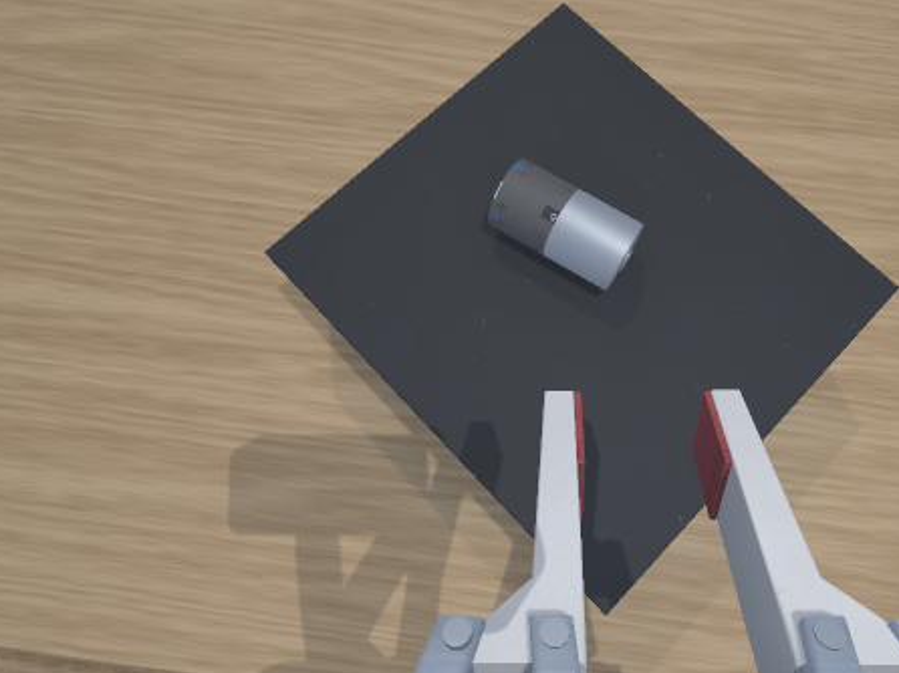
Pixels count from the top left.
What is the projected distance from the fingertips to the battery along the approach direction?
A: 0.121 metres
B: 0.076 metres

A: 0.121 metres

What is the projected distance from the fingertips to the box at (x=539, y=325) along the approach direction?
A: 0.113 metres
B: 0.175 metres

A: 0.113 metres

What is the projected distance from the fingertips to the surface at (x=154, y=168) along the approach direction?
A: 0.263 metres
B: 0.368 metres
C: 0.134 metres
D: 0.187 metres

A: 0.263 metres

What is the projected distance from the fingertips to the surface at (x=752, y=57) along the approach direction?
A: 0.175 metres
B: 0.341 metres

B: 0.341 metres

